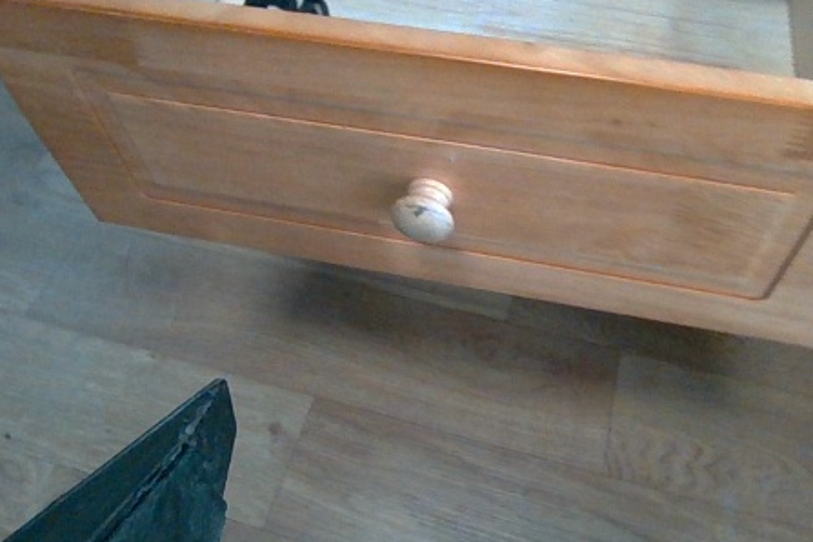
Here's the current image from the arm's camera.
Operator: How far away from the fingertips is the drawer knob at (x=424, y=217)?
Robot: approx 186 mm
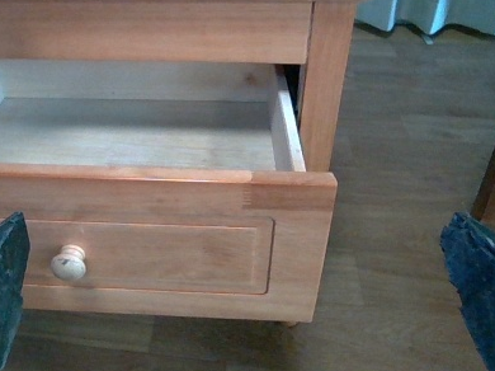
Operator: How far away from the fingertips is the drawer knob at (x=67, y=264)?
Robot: approx 286 mm
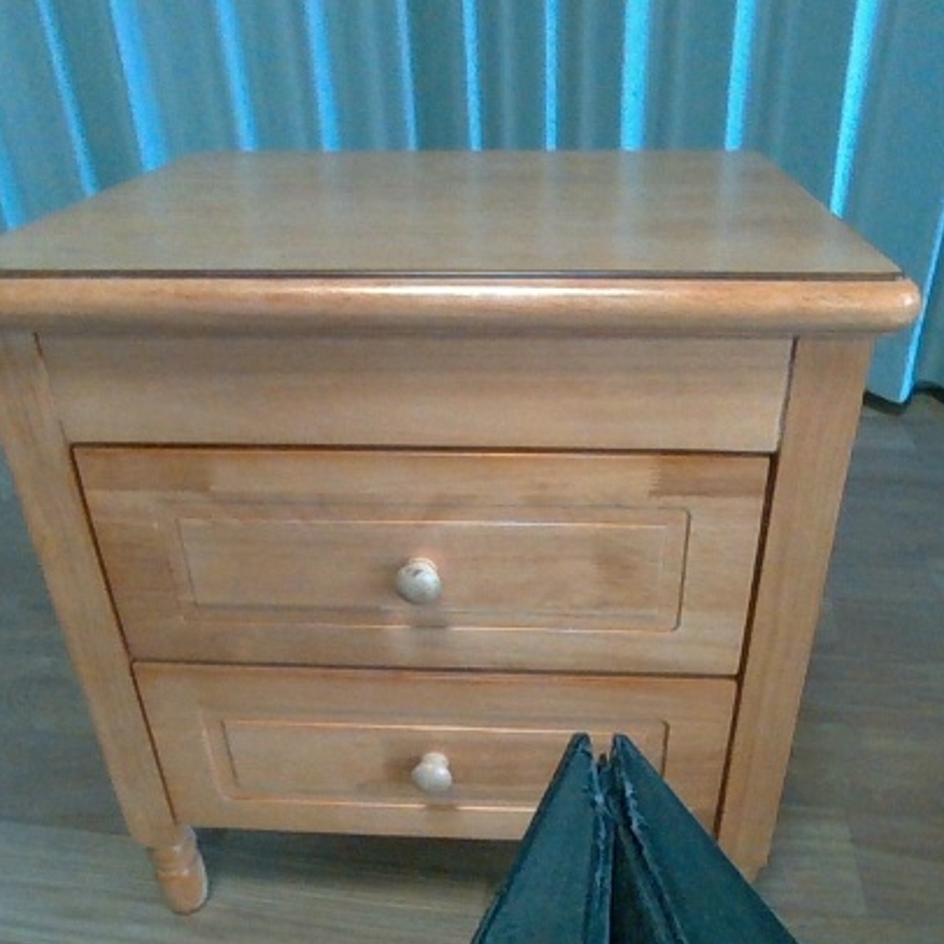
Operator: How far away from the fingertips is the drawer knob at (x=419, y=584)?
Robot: approx 399 mm
